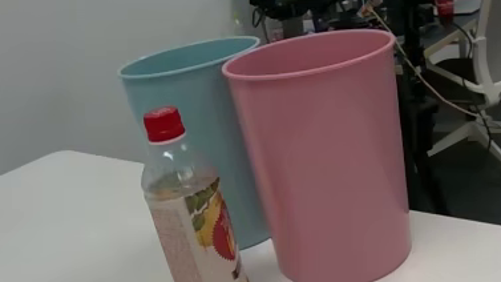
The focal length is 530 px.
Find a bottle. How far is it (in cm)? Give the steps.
Pixel: (194, 222)
Edges: (156, 230), (226, 206)
Size in pixels = sqrt((226 - 156)**2 + (230 - 206)**2) = 74 px
Physical size ~ 6.4 cm
Distance = focal length * physical size / size in pixels = 530 * 6.4 / 74 = 45.8 cm
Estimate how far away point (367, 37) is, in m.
0.53
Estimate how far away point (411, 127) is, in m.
1.10
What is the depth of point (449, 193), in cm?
233.0
